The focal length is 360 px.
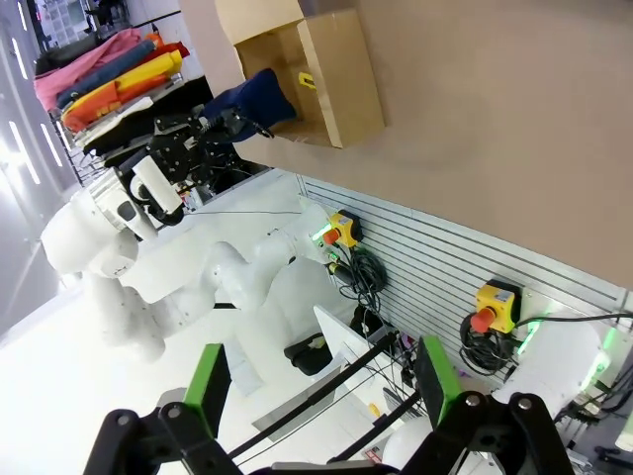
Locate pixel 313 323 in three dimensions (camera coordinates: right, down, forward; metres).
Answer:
(-0.033, 0.581, 2.622)

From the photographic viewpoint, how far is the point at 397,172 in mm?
535

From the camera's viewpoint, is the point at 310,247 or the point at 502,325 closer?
the point at 502,325

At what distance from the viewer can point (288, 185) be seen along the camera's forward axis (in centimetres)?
227.8

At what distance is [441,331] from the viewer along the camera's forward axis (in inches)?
35.99

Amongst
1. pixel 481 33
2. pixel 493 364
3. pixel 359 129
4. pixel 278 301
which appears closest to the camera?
pixel 481 33

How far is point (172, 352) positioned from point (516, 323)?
205.6cm

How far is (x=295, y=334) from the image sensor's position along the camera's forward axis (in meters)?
2.590

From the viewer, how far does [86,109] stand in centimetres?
154.2

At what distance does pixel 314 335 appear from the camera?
2653 millimetres

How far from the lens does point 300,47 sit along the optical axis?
552 mm

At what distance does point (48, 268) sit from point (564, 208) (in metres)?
4.384

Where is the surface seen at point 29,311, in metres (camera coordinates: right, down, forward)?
(-2.447, 0.565, 2.306)

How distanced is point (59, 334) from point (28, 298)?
1258 millimetres

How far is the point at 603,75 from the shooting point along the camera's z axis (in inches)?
8.30

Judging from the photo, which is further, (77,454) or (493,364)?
(77,454)

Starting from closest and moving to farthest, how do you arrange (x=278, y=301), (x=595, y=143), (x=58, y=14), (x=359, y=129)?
(x=595, y=143) → (x=359, y=129) → (x=278, y=301) → (x=58, y=14)

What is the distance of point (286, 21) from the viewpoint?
15.74 inches

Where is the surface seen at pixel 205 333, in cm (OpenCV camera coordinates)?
(-72.8, 57.9, 220.6)

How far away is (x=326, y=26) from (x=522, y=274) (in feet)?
1.718

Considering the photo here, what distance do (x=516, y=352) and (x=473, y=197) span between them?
44.0 cm

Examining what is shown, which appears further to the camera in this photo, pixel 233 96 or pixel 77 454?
pixel 77 454

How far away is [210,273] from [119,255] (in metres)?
0.514
